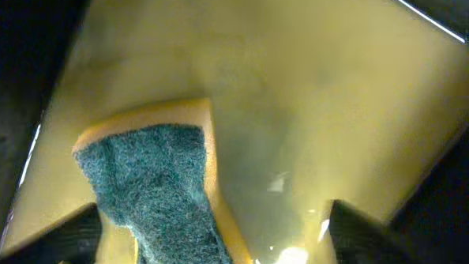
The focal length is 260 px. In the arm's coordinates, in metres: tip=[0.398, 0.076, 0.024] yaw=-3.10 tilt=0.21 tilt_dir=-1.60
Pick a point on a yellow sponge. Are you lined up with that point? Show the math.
Yellow sponge: at (157, 179)
Where the gripper would land: (215, 208)
Error right in the picture ~ -0.020 m
Error up in the picture ~ 0.015 m
Picture right, in the arm's axes = (cos(yaw), sin(yaw)) = (cos(-3.10), sin(-3.10)) = (-0.999, -0.042)
Picture up, in the arm's axes = (-sin(yaw), cos(yaw)) = (0.042, -0.999)
Move = error right * picture right + error up * picture up = -0.020 * (-0.999, -0.042) + 0.015 * (0.042, -0.999) = (0.021, -0.014) m
Goal = tip + move = (0.398, 0.076) + (0.021, -0.014) = (0.419, 0.062) m
Distance to move = sqrt(0.021**2 + (-0.014)**2) = 0.025 m
Lined up (within 0.02 m)? 0.025 >= 0.02, so no
